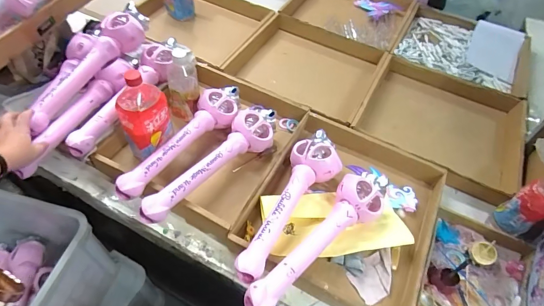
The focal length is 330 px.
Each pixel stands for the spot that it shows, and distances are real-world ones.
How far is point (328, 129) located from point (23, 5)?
2.270ft

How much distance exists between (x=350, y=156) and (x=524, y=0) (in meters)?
1.611

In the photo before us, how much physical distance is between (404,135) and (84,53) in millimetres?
814

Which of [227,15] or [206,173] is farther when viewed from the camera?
[227,15]

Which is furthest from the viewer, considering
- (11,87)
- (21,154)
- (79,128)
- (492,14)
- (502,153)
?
(492,14)

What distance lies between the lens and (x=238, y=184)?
2.369ft

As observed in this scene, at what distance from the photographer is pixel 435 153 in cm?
89.2

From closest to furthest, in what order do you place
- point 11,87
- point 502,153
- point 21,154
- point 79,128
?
point 21,154 → point 79,128 → point 11,87 → point 502,153

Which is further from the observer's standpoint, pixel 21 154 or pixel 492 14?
pixel 492 14

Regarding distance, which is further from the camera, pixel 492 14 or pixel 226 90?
pixel 492 14

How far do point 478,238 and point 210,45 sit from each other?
81.0 cm

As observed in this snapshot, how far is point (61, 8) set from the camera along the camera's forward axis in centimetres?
74.6

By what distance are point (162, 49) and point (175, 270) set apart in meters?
0.888

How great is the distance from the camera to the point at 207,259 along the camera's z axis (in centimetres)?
63.5

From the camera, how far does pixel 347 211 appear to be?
0.626 meters

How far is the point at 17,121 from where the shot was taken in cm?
60.3

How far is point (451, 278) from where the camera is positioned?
1.999ft

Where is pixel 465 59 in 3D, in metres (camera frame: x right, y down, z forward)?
(0.607, -0.294, 1.043)

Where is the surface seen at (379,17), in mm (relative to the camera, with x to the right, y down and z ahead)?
(371, -469, 1149)

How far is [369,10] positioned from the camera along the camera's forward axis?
1.191 meters

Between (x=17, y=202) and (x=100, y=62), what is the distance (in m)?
0.391

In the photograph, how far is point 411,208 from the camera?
71.9 cm

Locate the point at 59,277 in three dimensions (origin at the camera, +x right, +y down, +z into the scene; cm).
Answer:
(-46.9, 27.4, 73.1)
